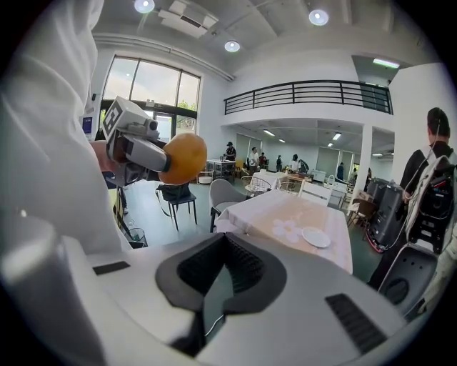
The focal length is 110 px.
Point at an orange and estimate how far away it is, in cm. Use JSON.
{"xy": [183, 158], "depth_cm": 13.4}
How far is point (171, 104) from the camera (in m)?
3.310
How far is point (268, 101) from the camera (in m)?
3.281
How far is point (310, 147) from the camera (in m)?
5.316
